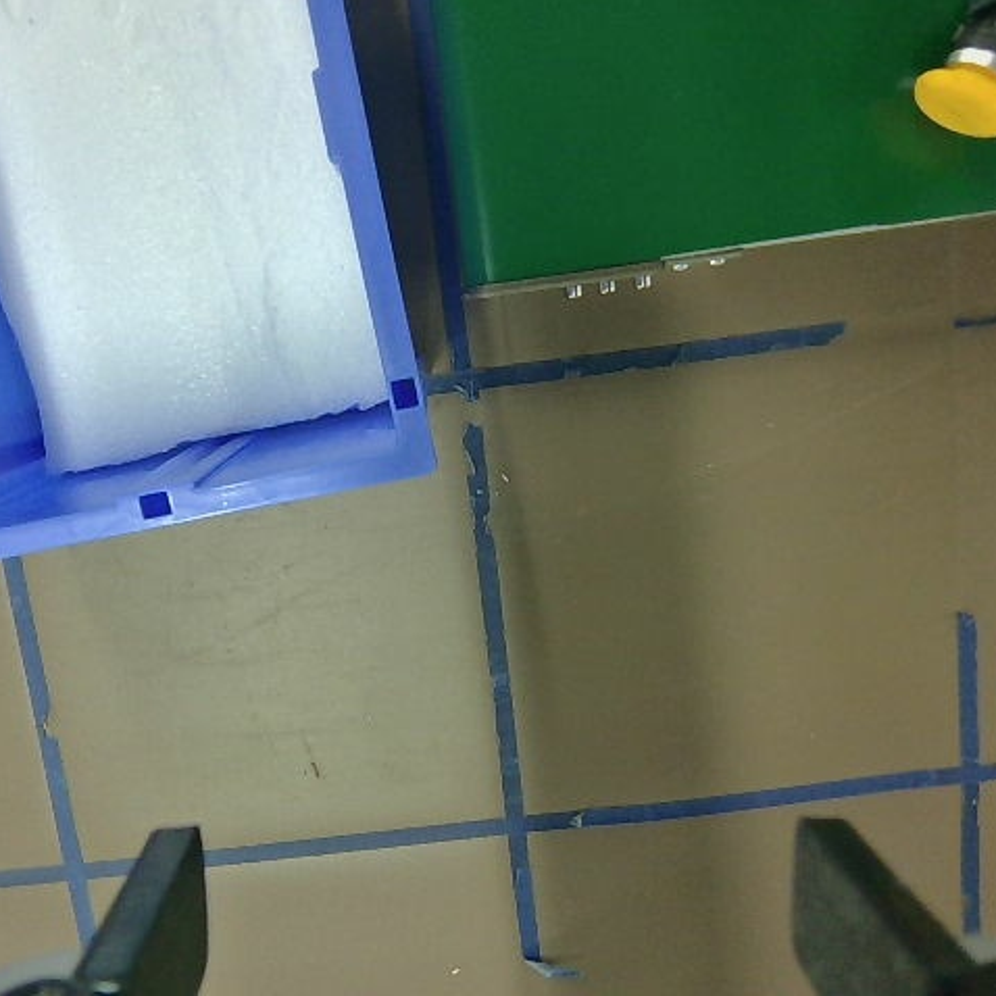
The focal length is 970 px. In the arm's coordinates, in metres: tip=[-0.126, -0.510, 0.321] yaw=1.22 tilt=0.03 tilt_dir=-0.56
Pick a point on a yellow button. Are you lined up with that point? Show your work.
Yellow button: at (963, 98)
Spot straight below the gripper: (450, 518)
Offset right in the picture ≈ 0.193 m
Offset up in the picture ≈ 0.172 m
Picture right, in the arm's axes = (cos(yaw), sin(yaw)) = (cos(1.22), sin(1.22)) = (0.344, 0.939)
Picture up, in the arm's axes = (-sin(yaw), cos(yaw)) = (-0.939, 0.344)
Move = offset right × picture right + offset up × picture up = 0.193 × (0.344, 0.939) + 0.172 × (-0.939, 0.344) = (-0.095, 0.240) m
New position = tip + move = (-0.126, -0.510) + (-0.095, 0.240) = (-0.221, -0.270) m
Distance to move = √((-0.095)² + 0.240²) = 0.258 m
Lined up (within 0.02 m)? 0.258 ≥ 0.02, so no
